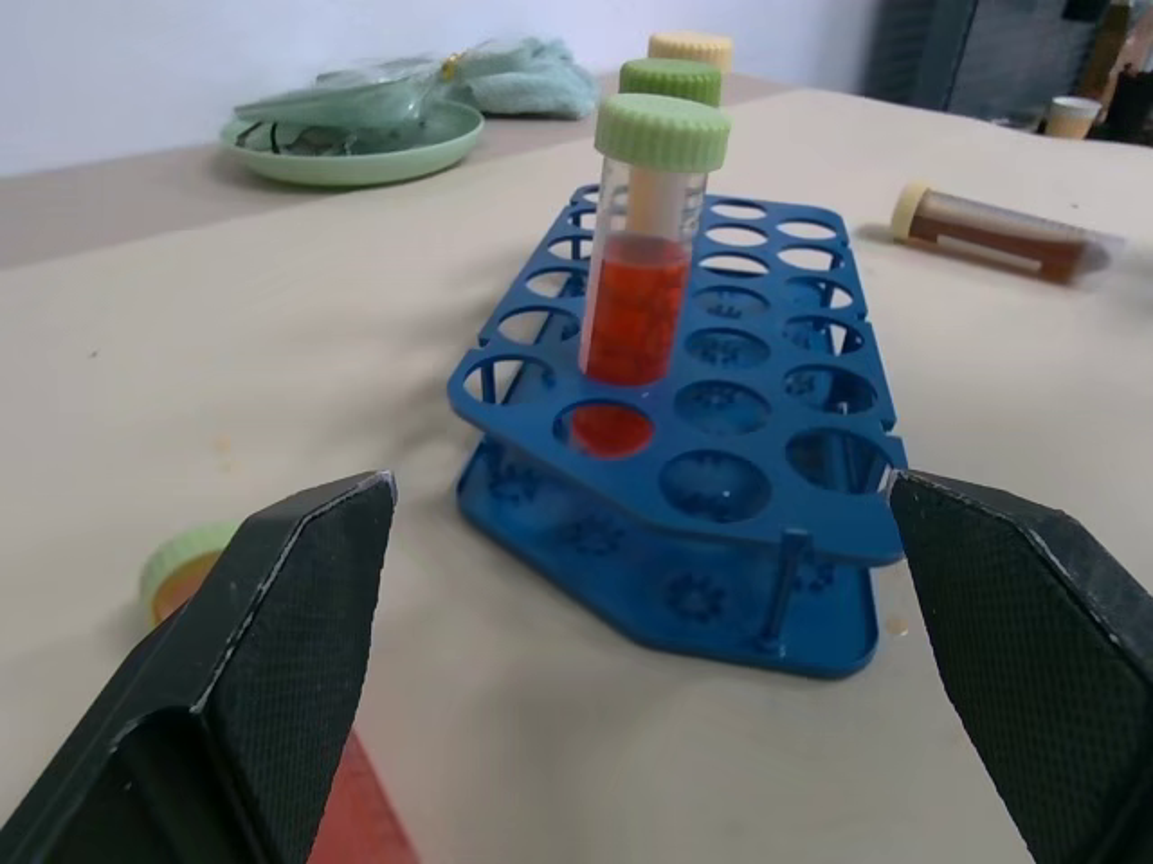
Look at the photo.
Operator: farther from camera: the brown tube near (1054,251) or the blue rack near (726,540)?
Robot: I'd go with the brown tube.
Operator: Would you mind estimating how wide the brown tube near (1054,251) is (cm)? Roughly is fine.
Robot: It measures about 3 cm.
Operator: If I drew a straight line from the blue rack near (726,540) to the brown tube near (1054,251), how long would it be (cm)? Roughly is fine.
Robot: My estimate is 34 cm.
